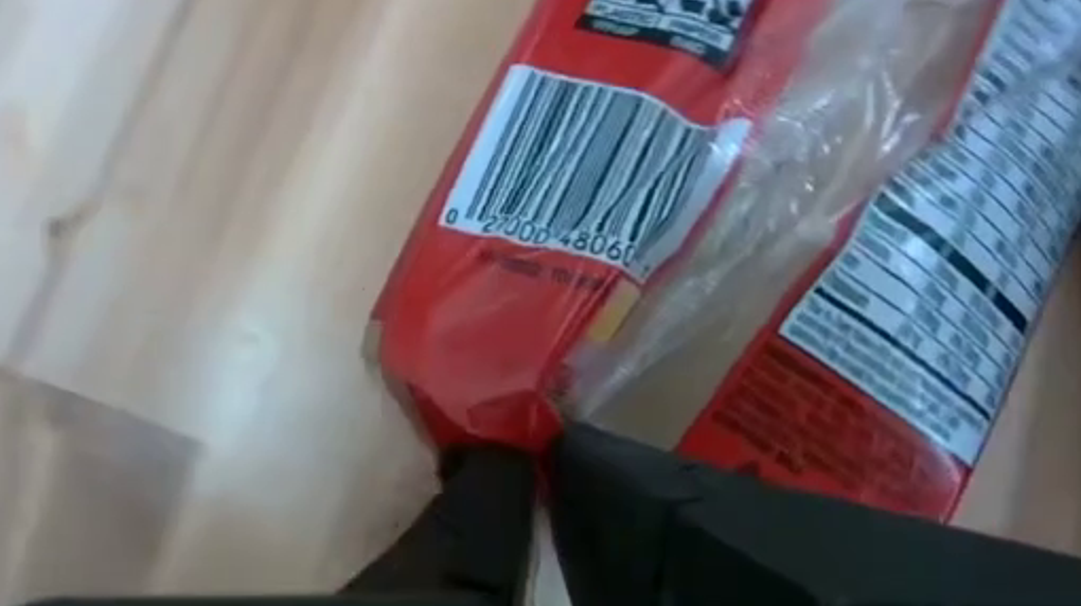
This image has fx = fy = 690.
[request] What's the grasp width for the barcode at (590, 176)?
1) 0.7 inches 2) 1.5 inches
[reply] 2)
[request] How far is the popcorn bag at (670, 278) from where the picture was taken?
1) 9.3 inches 2) 6.3 inches 3) 4.2 inches
[reply] 3)
[request] What's the spatial distance between the popcorn bag at (670, 278) and the barcode at (590, 176)?
[reply] 0.8 inches.
